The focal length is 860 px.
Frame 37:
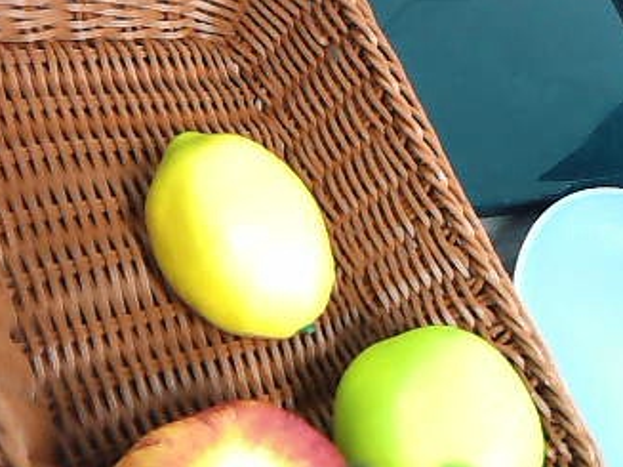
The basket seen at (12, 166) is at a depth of 323 millimeters.
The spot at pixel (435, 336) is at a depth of 286 millimeters.
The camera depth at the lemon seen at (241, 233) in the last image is 287 millimeters.
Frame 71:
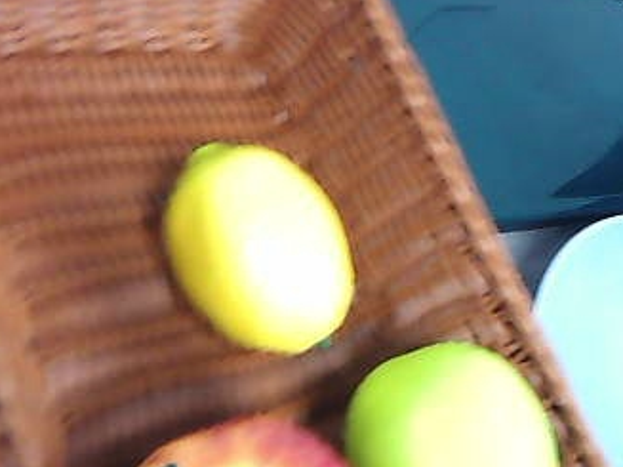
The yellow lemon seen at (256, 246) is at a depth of 286 millimeters.
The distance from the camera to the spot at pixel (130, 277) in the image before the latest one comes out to 320 millimeters.
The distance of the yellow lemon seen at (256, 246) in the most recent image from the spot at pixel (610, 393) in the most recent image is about 210 millimeters.
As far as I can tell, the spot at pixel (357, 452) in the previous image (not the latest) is 270 millimeters from the camera.
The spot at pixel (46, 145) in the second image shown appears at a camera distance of 334 millimeters.
